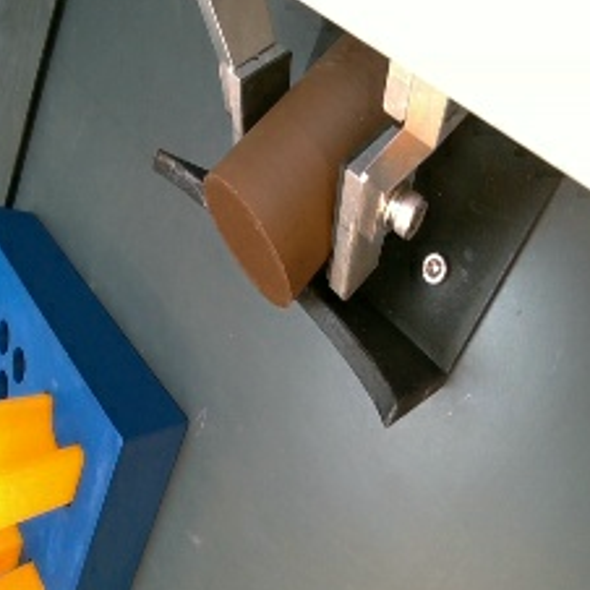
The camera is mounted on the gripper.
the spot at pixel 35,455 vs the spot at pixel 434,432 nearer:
the spot at pixel 434,432
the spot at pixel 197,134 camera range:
256 mm
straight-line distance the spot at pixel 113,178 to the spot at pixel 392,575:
265 mm
